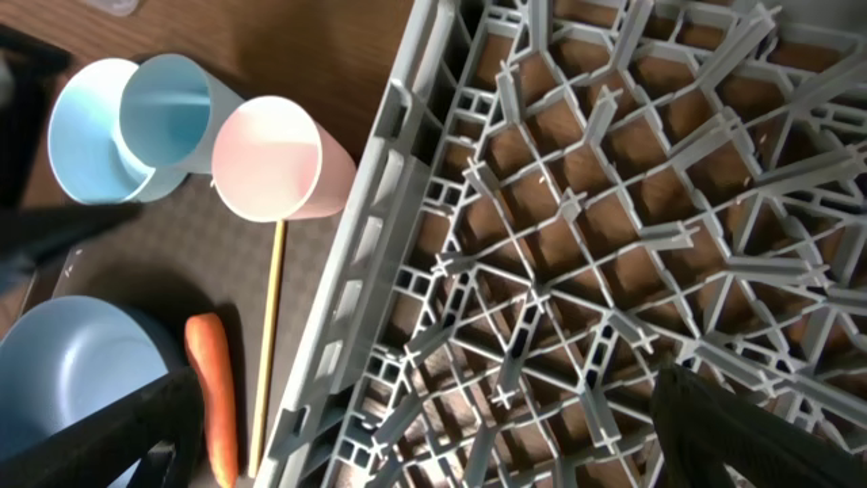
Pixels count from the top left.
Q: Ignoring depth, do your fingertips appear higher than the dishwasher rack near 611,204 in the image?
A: No.
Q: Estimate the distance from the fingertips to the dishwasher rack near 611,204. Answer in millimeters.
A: Around 240 mm to the dishwasher rack near 611,204.
